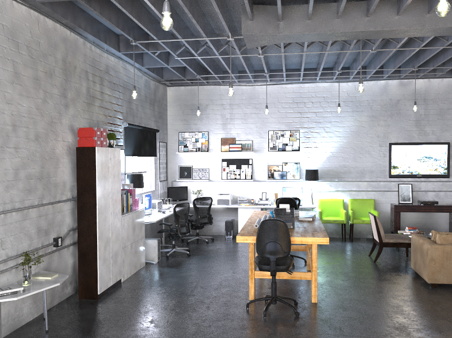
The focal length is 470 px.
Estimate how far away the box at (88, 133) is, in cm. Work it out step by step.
Opposite edges: (77, 132), (102, 132)
Actual span ≈ 34.2 cm
Apparent span = 102 - 77 = 25 px
Depth = focal length * actual span / apparent span = 470 * 34.2 / 25 = 643.0 cm
